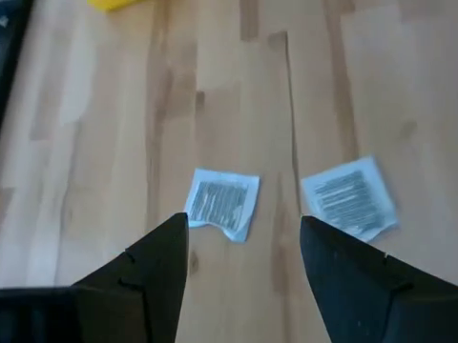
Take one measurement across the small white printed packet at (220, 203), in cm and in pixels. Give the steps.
Real size ≈ 4.4 cm
Edges: (215, 225), (228, 172)
Apparent size = √((228 - 215)² + (225 - 172)²) = 55 px
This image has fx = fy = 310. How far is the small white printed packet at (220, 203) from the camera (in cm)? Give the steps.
Distance = focal length × real size / apparent size = 310 × 4.4 / 55 = 24.8 cm
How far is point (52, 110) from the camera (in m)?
0.36
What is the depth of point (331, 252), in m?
0.08
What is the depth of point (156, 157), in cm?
28.3
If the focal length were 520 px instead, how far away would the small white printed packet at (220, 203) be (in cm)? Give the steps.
Distance = focal length × real size / apparent size = 520 × 4.4 / 55 = 41.6 cm
